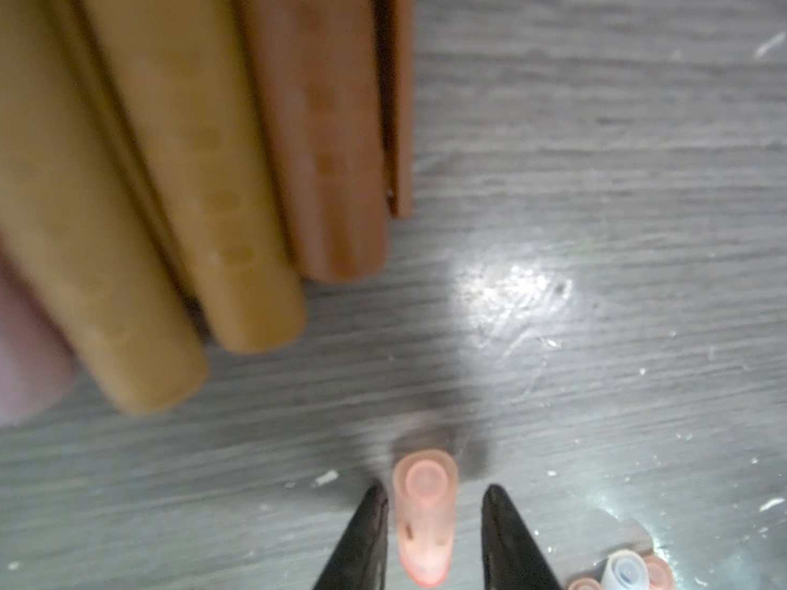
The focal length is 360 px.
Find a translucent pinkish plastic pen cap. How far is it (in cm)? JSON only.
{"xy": [425, 477], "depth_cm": 8.3}
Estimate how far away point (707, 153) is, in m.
0.061
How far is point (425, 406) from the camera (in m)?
0.080
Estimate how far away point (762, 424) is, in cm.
11.5
